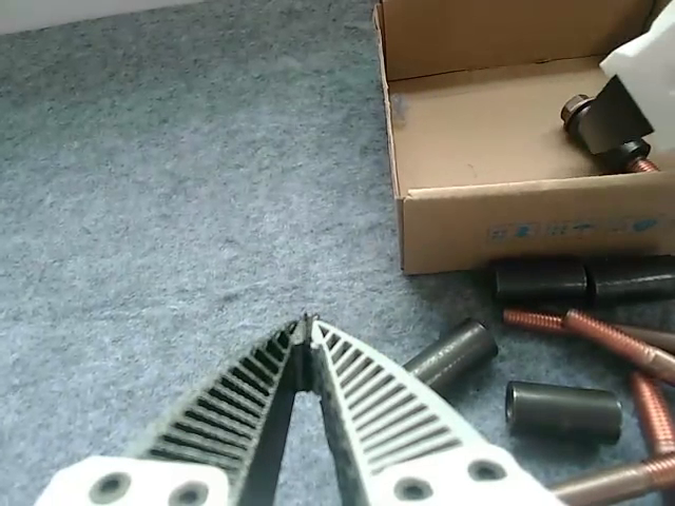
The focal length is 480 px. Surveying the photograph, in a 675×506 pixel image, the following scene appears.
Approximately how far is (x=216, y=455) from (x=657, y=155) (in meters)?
0.24

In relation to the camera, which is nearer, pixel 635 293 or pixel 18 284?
pixel 635 293

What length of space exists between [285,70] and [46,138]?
0.17 m

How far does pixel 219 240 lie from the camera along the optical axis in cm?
24.4

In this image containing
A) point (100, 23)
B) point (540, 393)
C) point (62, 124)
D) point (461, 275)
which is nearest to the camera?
point (540, 393)

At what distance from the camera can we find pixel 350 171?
0.851ft

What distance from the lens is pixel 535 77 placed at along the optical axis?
0.28 metres

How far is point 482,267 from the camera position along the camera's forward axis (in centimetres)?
20.5

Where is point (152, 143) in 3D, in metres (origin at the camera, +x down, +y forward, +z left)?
(-0.069, 0.300, 0.116)

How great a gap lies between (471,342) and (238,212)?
0.459 ft

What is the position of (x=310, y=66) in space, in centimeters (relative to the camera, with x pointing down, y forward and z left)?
(-12.6, 32.2, 1.8)

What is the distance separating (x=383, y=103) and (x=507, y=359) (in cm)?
17.2

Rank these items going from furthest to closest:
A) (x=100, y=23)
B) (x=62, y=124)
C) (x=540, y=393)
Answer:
(x=100, y=23) > (x=62, y=124) > (x=540, y=393)

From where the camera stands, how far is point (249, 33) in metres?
0.36

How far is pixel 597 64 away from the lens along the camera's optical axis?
0.904ft

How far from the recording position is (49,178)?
29.5cm

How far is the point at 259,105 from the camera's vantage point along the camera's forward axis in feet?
1.00

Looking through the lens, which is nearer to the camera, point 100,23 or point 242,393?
point 242,393

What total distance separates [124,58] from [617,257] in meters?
0.36

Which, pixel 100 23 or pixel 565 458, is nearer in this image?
pixel 565 458

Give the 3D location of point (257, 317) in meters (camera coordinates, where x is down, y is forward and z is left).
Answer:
(0.029, 0.215, 0.036)

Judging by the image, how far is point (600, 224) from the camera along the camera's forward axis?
17.9 centimetres

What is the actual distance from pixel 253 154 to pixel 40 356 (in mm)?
150
